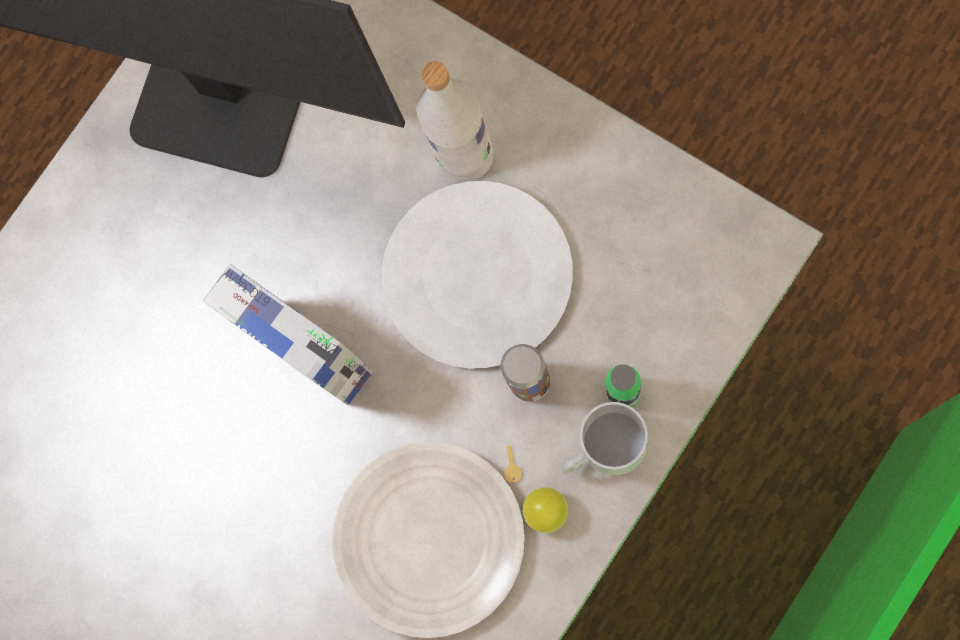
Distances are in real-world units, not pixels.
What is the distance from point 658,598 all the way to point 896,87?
1.089 m

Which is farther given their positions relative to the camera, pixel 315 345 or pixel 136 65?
pixel 136 65

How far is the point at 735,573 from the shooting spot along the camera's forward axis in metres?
2.604

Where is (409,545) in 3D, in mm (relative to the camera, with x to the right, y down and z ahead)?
(-90, 287, 1800)

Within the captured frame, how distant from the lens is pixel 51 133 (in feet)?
9.578

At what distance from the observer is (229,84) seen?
74.40 inches

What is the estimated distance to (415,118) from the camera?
6.282ft

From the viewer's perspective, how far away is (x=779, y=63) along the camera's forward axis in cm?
278.5

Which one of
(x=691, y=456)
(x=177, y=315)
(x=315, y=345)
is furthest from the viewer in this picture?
(x=691, y=456)

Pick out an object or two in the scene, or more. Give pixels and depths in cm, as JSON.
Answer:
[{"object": "monitor", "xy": [220, 56], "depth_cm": 170.6}, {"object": "ball", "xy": [545, 510], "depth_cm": 173.8}]

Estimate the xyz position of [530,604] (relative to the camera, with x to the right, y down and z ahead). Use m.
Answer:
(0.063, 0.357, 1.773)

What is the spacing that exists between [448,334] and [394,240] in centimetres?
14.5

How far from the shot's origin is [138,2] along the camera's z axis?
159.4 cm

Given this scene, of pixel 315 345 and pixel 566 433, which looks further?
pixel 566 433

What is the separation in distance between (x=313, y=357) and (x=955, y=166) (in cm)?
157.1

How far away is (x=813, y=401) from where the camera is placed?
2.650 metres

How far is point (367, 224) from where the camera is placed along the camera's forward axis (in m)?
1.893

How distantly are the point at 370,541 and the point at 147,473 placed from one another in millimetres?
313
